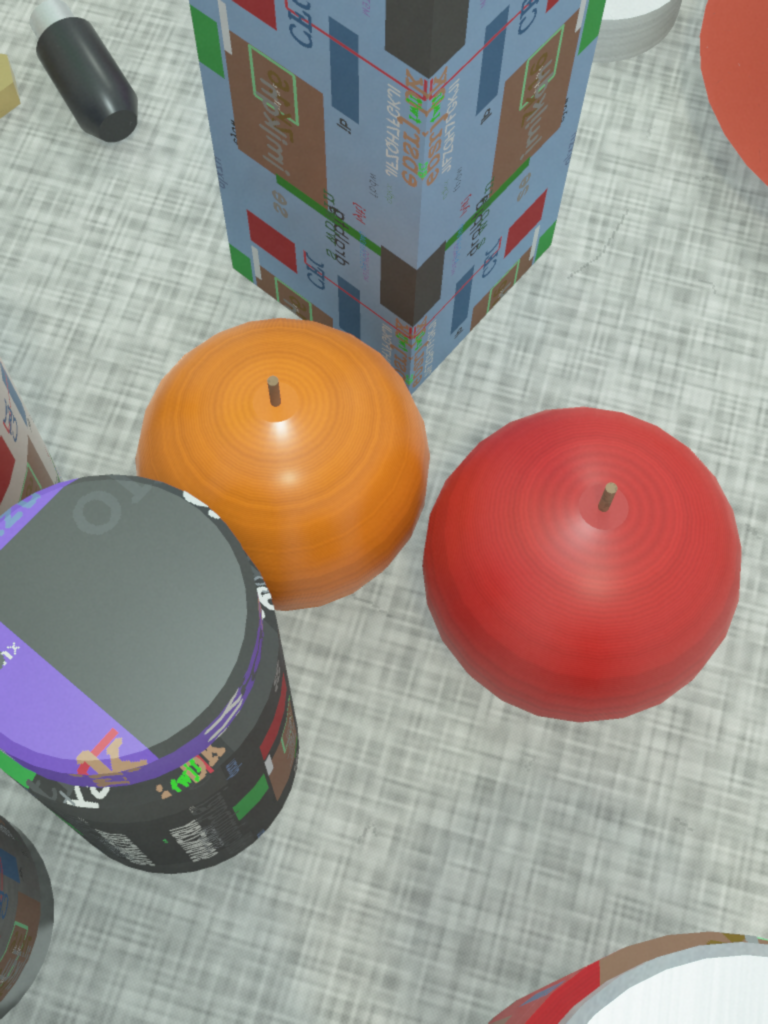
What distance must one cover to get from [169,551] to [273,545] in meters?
0.064

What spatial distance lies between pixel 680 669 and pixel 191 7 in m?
0.185

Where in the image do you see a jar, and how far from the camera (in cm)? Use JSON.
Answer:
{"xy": [142, 673], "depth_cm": 23.1}

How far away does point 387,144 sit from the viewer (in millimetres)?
285

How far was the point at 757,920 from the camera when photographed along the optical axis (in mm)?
325

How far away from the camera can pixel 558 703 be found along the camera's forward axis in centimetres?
30.2

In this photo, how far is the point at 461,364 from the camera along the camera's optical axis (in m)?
0.384

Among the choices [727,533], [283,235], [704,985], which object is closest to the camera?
[704,985]

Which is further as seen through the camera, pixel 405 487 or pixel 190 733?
pixel 405 487

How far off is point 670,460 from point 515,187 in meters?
0.087

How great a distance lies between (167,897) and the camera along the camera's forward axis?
32.5cm

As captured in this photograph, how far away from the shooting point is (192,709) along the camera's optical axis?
22.9 centimetres

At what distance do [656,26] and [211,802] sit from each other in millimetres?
290

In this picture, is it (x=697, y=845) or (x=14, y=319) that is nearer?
(x=697, y=845)

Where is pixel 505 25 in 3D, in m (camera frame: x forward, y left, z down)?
(0.271, -0.025, -0.099)

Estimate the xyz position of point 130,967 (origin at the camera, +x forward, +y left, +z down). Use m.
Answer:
(0.318, 0.061, 0.109)

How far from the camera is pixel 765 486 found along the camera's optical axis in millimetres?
370

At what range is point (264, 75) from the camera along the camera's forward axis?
29.8 cm
